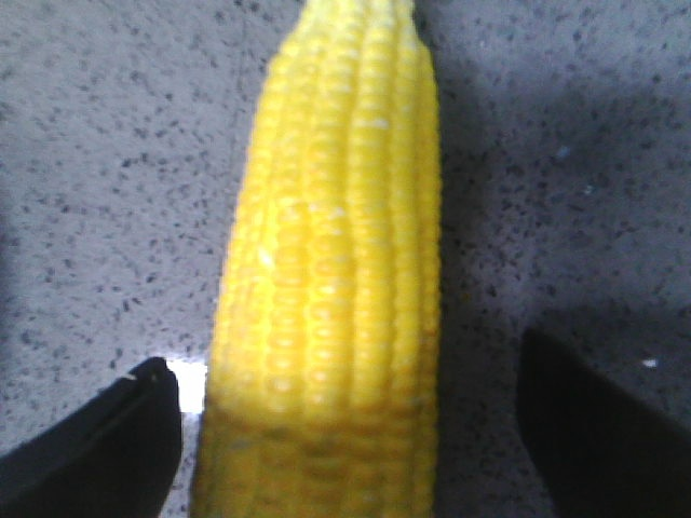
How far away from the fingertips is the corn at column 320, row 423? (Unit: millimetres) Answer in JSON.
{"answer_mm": 23}
